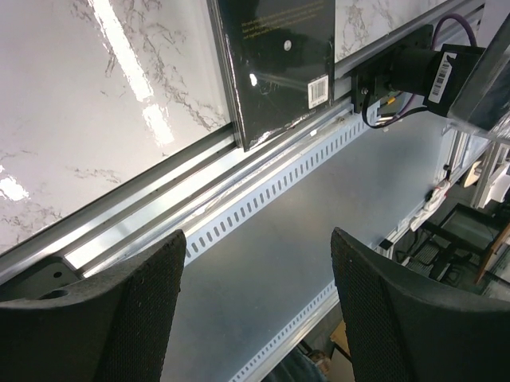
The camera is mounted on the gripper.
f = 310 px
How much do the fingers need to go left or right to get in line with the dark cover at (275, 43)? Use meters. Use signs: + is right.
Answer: 0.017
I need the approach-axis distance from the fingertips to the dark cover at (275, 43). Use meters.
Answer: 0.229
